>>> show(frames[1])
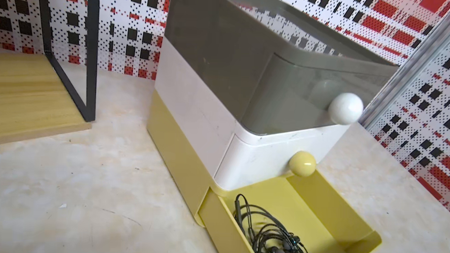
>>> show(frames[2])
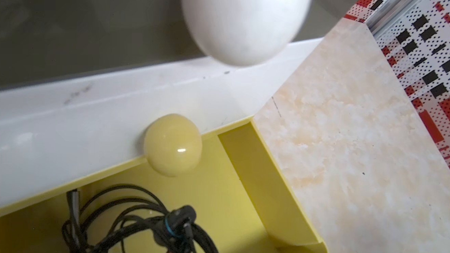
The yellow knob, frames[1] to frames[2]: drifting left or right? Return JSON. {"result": "left"}
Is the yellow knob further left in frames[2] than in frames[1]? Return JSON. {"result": "yes"}
